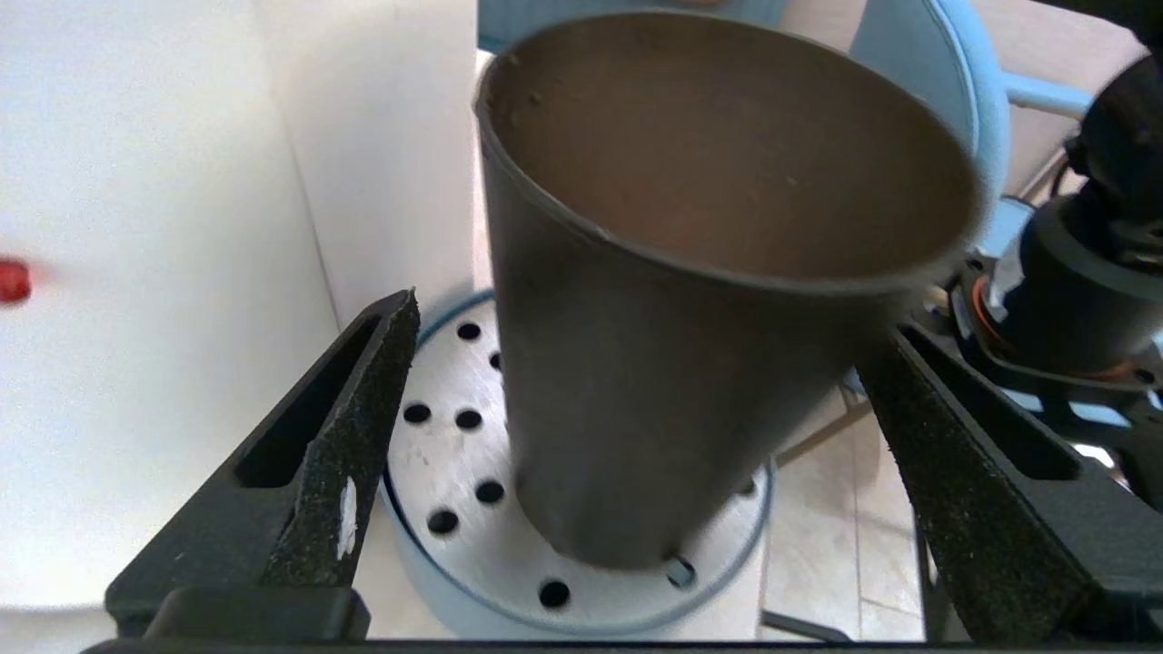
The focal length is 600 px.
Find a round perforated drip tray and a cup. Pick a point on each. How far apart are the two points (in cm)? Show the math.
Round perforated drip tray: at (446, 455), depth ~ 17.2 cm
Cup: at (691, 364), depth ~ 8.0 cm
Difference in the image plane ~ 6.2 cm
Depth difference = 17.2 - 8.0 = 9.2 cm
Straight-line distance = sqrt(difference in the image plane**2 + depth difference**2) = sqrt(6.2**2 + 9.2**2) = 11.1 cm
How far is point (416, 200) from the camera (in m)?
0.153
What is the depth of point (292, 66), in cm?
9.4
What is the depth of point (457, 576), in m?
0.151
